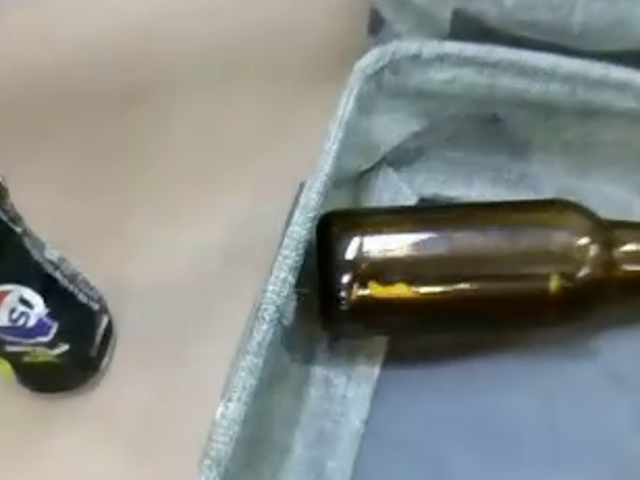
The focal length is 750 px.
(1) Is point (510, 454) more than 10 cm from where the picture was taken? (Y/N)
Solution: Y
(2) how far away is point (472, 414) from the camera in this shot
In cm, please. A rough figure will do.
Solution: About 31 cm
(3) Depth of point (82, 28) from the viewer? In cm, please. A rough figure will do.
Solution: About 50 cm
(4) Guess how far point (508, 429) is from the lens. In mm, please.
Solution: About 304 mm
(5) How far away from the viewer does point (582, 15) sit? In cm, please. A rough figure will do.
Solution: About 36 cm
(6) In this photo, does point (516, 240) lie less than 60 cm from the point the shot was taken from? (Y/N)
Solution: Y
